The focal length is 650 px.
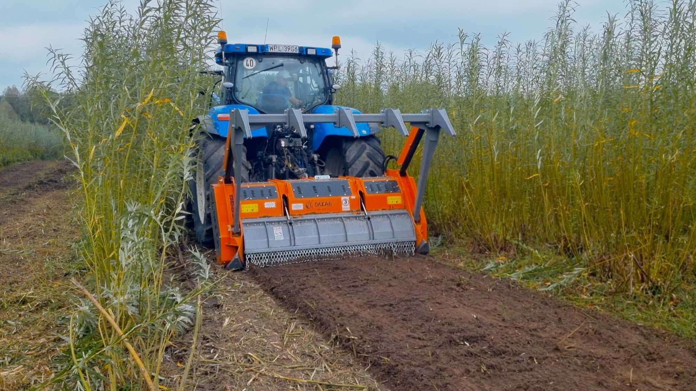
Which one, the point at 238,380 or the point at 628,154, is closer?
the point at 238,380

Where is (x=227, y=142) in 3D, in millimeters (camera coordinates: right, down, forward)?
(-1031, -454, 5562)

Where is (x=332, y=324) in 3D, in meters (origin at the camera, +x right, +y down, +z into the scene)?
(-0.09, 0.78, 3.93)

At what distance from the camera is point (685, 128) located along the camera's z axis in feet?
13.5

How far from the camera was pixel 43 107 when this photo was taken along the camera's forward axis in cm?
344

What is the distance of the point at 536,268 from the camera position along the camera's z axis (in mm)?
5074

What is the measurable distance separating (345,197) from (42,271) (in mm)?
2585

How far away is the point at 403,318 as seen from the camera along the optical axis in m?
3.97

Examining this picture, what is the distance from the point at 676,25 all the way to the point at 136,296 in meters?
3.73

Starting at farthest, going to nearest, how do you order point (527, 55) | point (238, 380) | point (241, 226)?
point (527, 55) > point (241, 226) > point (238, 380)

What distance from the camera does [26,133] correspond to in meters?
20.8

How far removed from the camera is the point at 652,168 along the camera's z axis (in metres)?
4.38

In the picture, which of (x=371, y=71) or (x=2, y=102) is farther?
(x=2, y=102)

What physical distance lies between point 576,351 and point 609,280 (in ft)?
4.15

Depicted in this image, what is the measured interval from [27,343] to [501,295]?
2969mm

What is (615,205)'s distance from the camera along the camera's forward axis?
4551mm

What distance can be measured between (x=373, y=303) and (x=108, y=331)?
5.67 ft

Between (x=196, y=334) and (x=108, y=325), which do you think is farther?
(x=108, y=325)

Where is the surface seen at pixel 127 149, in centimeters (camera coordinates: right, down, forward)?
(-117, -24, 347)

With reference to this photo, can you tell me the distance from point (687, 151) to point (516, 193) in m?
1.71

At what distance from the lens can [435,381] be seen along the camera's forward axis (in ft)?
10.0

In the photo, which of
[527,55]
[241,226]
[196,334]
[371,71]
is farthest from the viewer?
[371,71]

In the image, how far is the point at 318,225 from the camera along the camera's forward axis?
569 cm
